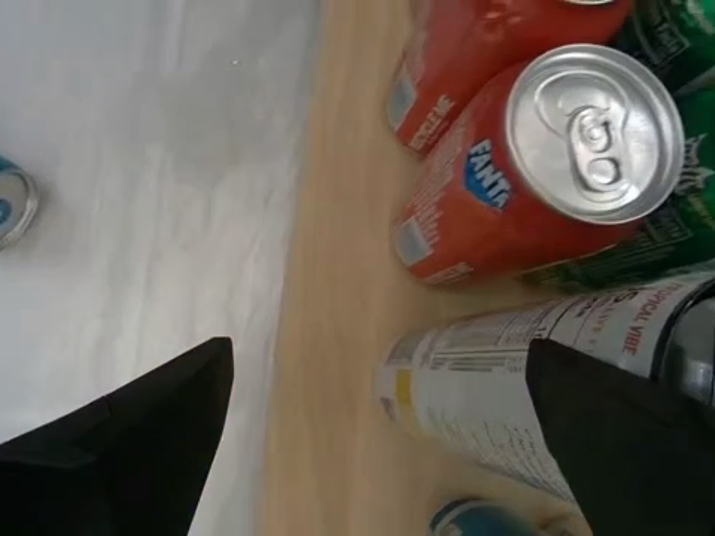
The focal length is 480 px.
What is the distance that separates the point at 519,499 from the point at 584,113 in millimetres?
184

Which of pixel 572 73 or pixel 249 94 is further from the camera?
pixel 249 94

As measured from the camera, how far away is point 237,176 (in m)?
0.29

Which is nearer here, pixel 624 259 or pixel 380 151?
pixel 624 259

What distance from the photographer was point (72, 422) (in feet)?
0.21

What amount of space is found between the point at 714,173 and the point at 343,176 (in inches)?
6.15

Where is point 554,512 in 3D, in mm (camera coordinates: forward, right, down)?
(239, 97, 121)

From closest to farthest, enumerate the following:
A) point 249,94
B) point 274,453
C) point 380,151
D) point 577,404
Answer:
point 577,404 → point 274,453 → point 380,151 → point 249,94

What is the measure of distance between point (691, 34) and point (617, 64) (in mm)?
48

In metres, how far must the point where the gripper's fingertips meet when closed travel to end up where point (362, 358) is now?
0.13

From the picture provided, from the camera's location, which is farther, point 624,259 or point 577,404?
point 624,259

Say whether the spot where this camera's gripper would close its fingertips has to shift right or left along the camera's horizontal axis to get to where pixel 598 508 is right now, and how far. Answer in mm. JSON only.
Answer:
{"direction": "right", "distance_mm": 37}

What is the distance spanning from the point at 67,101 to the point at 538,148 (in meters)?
0.28

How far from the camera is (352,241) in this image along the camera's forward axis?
9.84 inches

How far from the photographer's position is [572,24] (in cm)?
15.3

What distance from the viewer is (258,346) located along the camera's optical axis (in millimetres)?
280

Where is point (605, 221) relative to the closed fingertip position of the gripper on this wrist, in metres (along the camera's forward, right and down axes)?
(0.029, 0.065, -0.033)

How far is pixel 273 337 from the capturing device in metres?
0.28

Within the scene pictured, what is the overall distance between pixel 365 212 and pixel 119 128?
0.531 ft

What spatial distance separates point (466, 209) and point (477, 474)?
0.468 feet

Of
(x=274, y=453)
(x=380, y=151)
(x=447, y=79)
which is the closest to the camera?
(x=447, y=79)

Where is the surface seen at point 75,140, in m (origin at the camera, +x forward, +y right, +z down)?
(0.280, -0.169, -0.076)

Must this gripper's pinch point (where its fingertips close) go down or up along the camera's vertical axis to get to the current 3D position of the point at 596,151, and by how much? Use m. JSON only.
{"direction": "up", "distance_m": 0.054}

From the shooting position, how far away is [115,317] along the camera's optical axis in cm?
26.9

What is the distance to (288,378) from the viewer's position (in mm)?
231

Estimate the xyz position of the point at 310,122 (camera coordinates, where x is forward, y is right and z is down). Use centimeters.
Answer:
(25.6, -2.5, -7.7)

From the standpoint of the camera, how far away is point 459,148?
160mm
